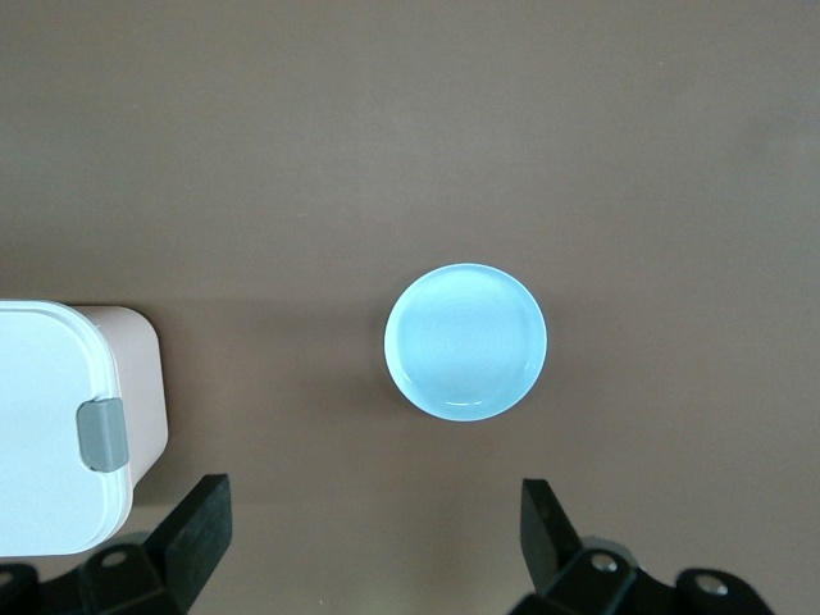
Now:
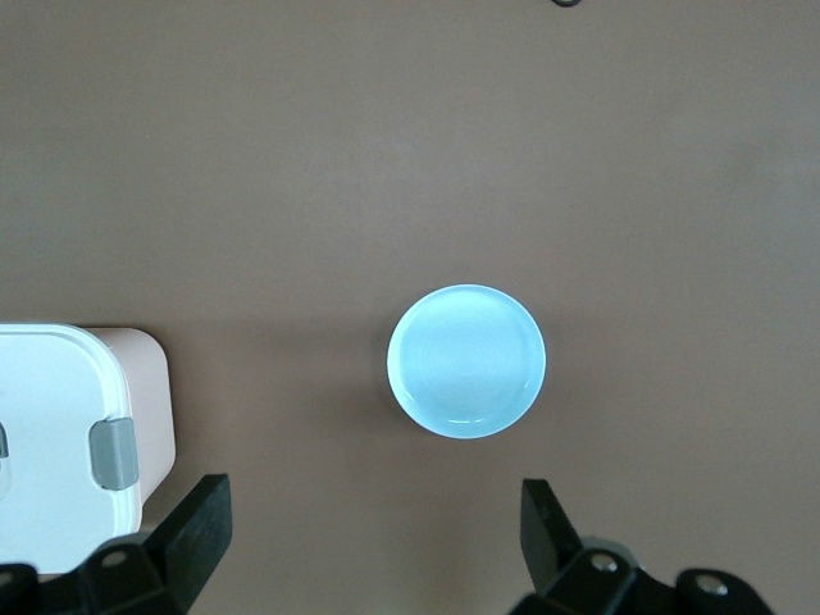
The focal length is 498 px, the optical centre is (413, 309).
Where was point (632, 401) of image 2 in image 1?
[634, 384]
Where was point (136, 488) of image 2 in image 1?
[126, 470]
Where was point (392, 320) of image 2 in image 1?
[390, 299]
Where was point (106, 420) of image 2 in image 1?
[94, 401]
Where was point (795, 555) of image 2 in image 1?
[793, 538]
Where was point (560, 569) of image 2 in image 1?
on the gripper
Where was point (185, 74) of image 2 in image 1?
[173, 40]
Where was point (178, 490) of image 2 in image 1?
[171, 472]
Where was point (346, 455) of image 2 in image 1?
[342, 437]
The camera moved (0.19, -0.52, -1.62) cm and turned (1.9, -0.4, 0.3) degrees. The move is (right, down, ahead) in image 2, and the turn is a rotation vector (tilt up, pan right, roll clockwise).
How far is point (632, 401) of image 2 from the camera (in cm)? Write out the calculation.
Same point in image 1: (634, 384)
Lens distortion: small
With the camera's turn undone = (634, 384) rotated by (-1.9, 0.4, -0.3) degrees = (640, 400)
Parallax in x = 640 − 632 = 8 px, too small to triangulate
Estimated depth ≈ 59.8 cm
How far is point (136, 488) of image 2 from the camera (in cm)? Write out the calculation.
Same point in image 1: (126, 470)
Lens distortion: small
With the camera's turn undone = (126, 470) rotated by (-1.9, 0.4, -0.3) degrees = (128, 489)
Parallax in x = 128 − 136 = -8 px, too small to triangulate
Estimated depth ≈ 47.3 cm
